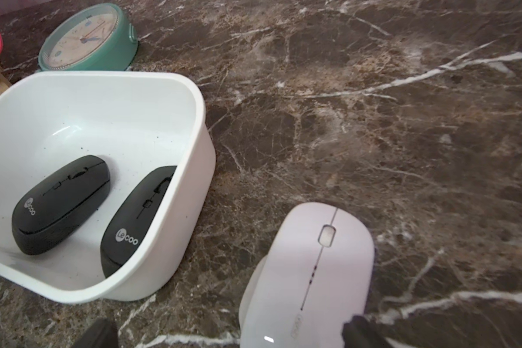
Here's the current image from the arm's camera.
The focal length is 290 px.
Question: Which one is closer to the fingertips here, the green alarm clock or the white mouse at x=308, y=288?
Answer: Closer one's the white mouse.

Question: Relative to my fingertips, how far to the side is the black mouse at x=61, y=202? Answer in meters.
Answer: Just about 0.142 m to the left.

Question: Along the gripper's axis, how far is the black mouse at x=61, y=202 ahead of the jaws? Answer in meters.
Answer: Approximately 0.149 m.

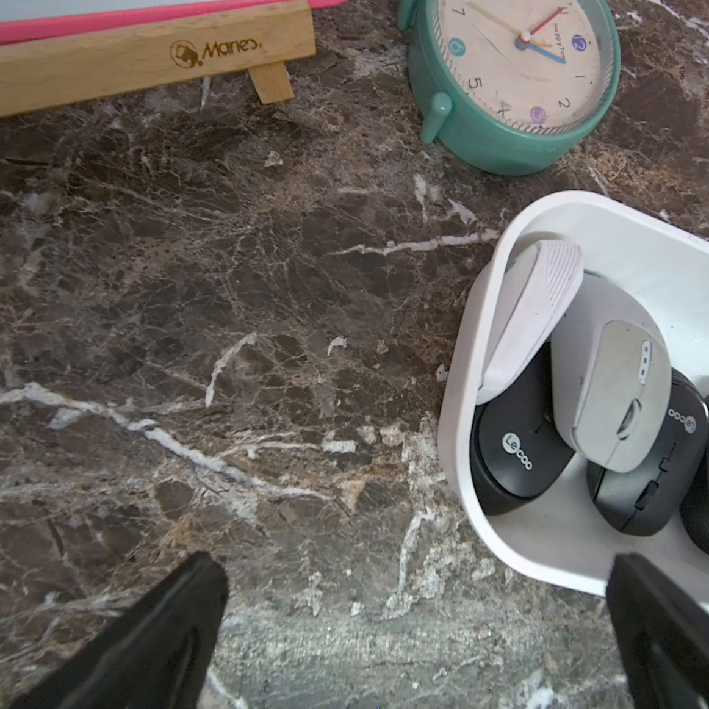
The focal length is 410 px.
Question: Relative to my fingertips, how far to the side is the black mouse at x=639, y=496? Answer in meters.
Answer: Just about 0.125 m to the right.

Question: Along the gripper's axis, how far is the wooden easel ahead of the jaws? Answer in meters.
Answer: Approximately 0.124 m.

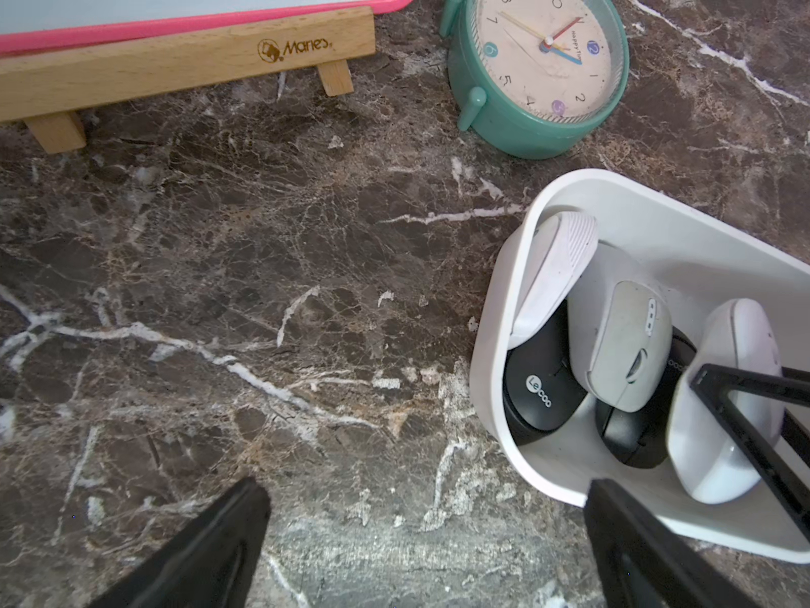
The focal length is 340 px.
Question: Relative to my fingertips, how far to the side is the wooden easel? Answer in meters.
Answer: Just about 0.165 m to the left.

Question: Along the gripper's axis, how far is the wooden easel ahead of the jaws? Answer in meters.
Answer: Approximately 0.105 m.

